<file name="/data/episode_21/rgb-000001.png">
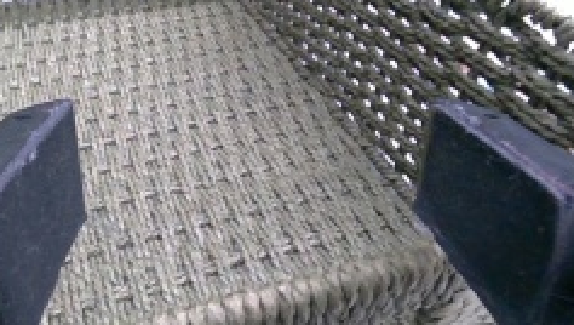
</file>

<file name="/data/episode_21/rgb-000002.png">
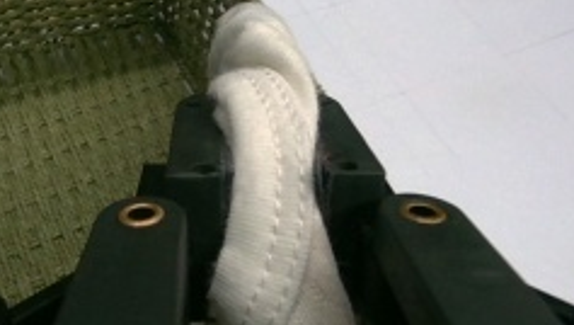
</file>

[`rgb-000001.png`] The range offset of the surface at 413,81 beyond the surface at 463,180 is 15 cm.
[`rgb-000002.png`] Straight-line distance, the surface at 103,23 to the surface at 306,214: 32 cm.
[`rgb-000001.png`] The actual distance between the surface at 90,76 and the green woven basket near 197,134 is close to 9 cm.
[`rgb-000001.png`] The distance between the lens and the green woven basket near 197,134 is 29 cm.
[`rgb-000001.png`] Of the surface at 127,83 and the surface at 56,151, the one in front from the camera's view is the surface at 56,151.
